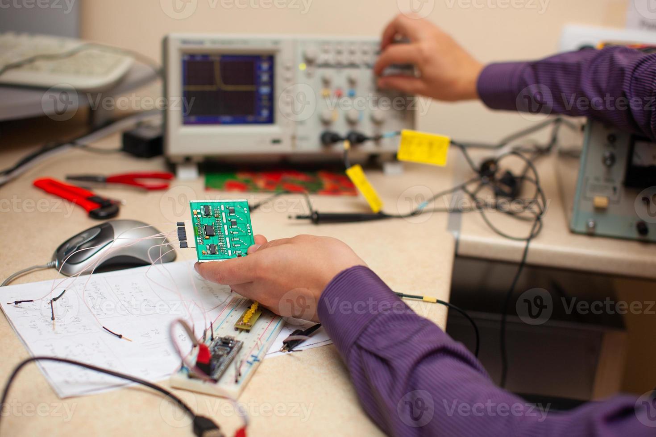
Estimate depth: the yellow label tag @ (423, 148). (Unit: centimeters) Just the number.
93.4
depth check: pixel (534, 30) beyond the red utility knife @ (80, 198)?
Yes.
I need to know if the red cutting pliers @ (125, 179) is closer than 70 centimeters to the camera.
No.
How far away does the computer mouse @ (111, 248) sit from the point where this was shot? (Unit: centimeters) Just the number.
74.5
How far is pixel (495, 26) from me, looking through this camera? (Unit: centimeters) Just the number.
116.5
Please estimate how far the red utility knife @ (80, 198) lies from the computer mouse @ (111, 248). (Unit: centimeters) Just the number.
16.8
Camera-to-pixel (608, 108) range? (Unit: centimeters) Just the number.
83.6
